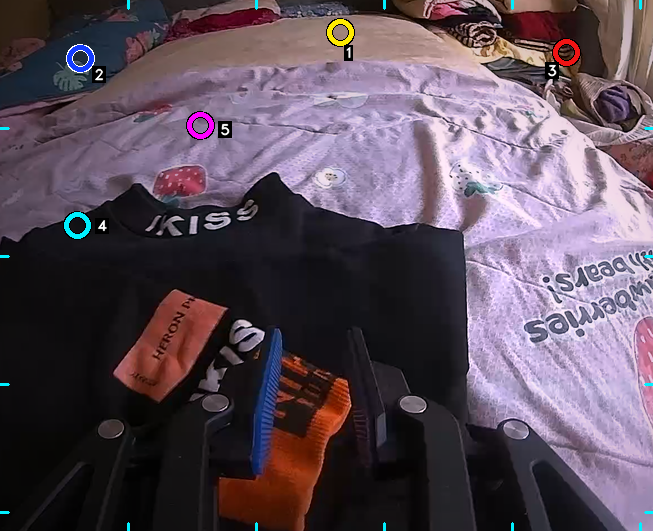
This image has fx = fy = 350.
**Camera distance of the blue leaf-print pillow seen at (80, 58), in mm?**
Around 661 mm.

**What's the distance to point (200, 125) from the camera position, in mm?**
It's 399 mm away.

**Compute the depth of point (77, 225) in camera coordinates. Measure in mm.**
246 mm, roughly.

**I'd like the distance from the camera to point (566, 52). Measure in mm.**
1058 mm or so.

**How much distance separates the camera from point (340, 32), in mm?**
Depth: 920 mm.

